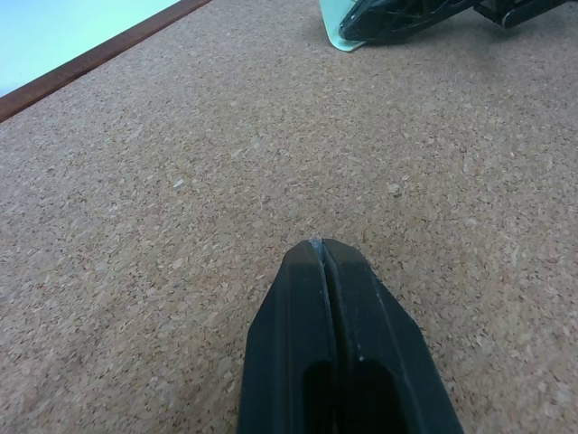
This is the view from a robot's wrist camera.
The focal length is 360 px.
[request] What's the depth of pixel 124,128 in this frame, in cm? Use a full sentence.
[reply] The depth of pixel 124,128 is 15.6 centimetres.
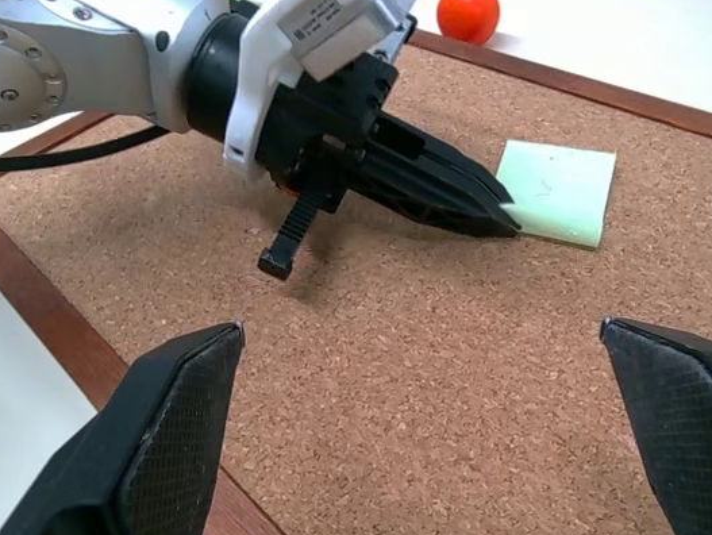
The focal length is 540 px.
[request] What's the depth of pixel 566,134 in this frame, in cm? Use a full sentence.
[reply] The depth of pixel 566,134 is 26.8 centimetres.
